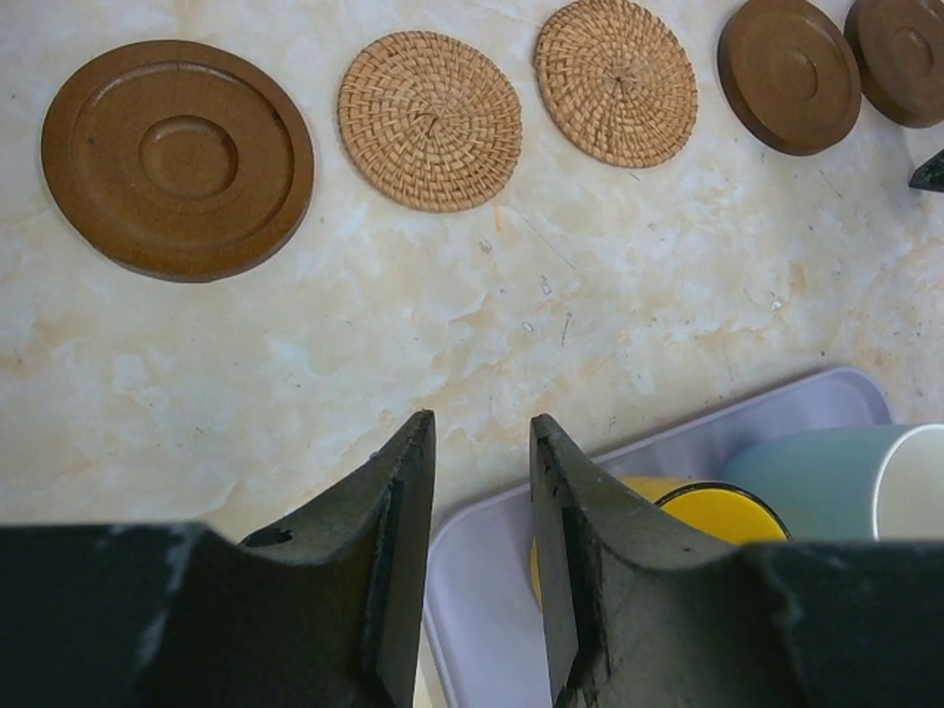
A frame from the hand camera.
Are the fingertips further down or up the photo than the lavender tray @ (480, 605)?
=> up
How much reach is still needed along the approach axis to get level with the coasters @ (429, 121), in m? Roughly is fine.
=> 0.20 m
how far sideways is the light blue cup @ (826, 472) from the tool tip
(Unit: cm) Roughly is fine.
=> 15 cm to the right
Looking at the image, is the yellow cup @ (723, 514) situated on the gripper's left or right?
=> right
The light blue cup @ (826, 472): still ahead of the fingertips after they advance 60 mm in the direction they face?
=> no
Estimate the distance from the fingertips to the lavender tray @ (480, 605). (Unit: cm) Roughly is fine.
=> 16 cm
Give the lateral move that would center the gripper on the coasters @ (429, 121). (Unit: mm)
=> 28 mm to the left
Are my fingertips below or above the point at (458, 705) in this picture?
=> above
